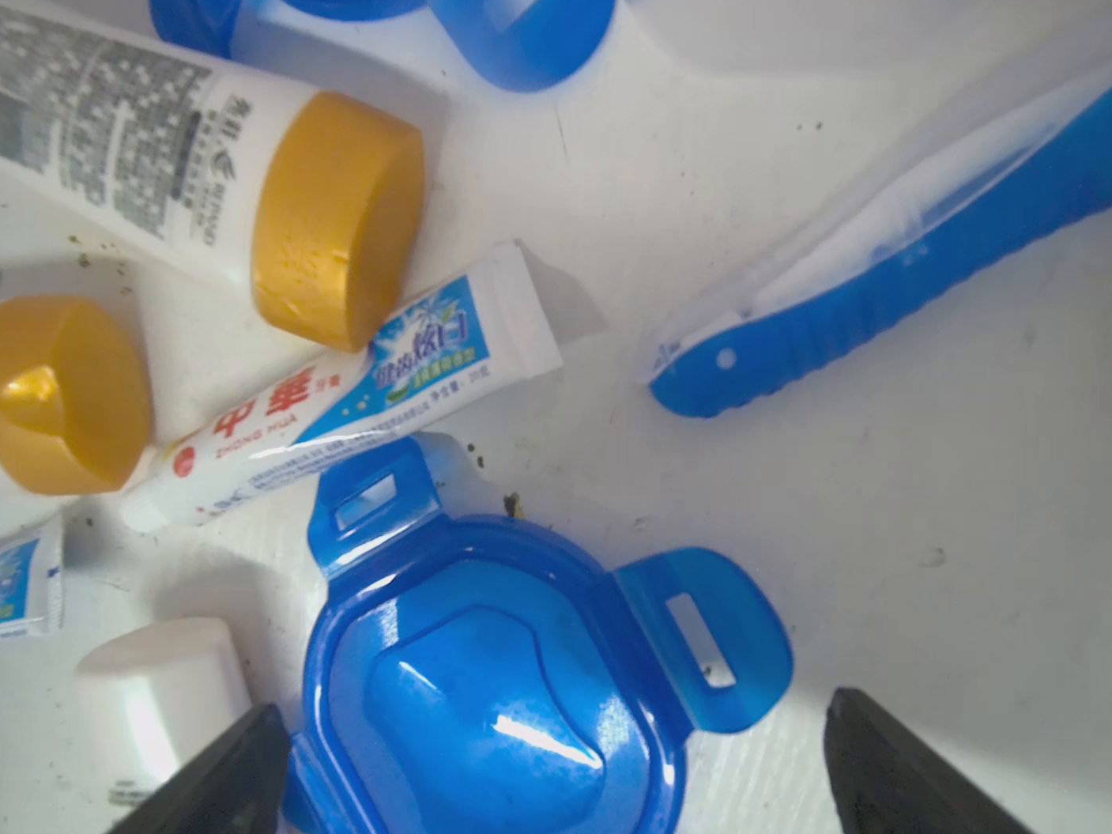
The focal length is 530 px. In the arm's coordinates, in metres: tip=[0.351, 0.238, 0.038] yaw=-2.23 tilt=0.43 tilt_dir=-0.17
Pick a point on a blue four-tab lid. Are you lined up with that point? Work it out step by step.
Blue four-tab lid: pixel (487, 702)
Where the gripper would land: (540, 685)
Gap right in the picture ≈ -0.011 m
Gap up in the picture ≈ -0.005 m
Picture right, in the arm's axes = (cos(yaw), sin(yaw)) = (cos(-2.23), sin(-2.23)) = (-0.612, -0.790)
Picture up, in the arm's axes = (-sin(yaw), cos(yaw)) = (0.790, -0.612)
Move = gap right * picture right + gap up * picture up = -0.011 * (-0.612, -0.790) + (-0.005) * (0.790, -0.612) = (0.003, 0.012) m
Target = tip + move = (0.351, 0.238) + (0.003, 0.012) = (0.354, 0.250) m
Length of the move = sqrt(0.003^2 + 0.012^2) = 0.012 m
Lined up (within 0.02 m)? 0.012 < 0.02, so yes
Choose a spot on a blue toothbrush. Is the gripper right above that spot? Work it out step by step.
Blue toothbrush: pixel (957, 259)
Where the gripper would land: (540, 685)
Gap right in the picture ≈ 0.067 m
Gap up in the picture ≈ 0.077 m
Picture right, in the arm's axes = (cos(yaw), sin(yaw)) = (cos(-2.23), sin(-2.23)) = (-0.612, -0.790)
Picture up, in the arm's axes = (-sin(yaw), cos(yaw)) = (0.790, -0.612)
Move = gap right * picture right + gap up * picture up = 0.067 * (-0.612, -0.790) + 0.077 * (0.790, -0.612) = (0.020, -0.100) m
Target = tip + move = (0.351, 0.238) + (0.020, -0.100) = (0.371, 0.138) m
Length of the move = sqrt(0.020^2 + (-0.100)^2) = 0.102 m
Lined up (within 0.02 m)? 0.102 >= 0.02, so no
